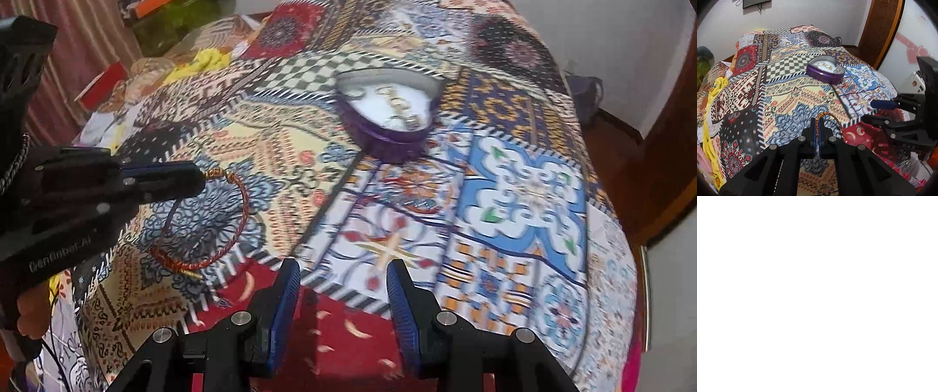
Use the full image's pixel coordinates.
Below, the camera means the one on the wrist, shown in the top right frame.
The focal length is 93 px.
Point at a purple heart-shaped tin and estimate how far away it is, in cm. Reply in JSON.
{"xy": [825, 72], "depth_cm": 21.4}
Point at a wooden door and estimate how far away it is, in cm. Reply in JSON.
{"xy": [882, 30], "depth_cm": 109.1}
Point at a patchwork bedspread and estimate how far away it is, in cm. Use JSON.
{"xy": [790, 93], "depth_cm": 20.5}
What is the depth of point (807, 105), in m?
0.18
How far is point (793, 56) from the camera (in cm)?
28.5
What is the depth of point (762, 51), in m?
0.43
